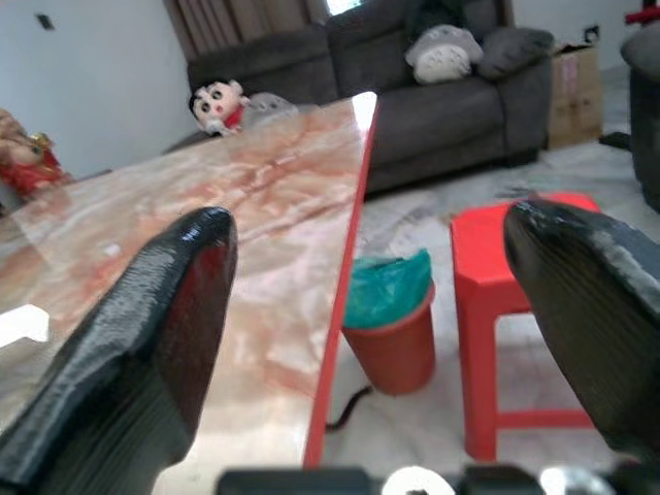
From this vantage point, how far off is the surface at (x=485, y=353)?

71.7 cm

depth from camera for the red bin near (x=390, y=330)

88.4 cm

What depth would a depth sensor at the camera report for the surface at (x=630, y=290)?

6.0 cm

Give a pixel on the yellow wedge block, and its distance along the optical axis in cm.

There isn't a yellow wedge block in this view.

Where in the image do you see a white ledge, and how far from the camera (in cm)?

I don't see the white ledge anywhere in the frame.

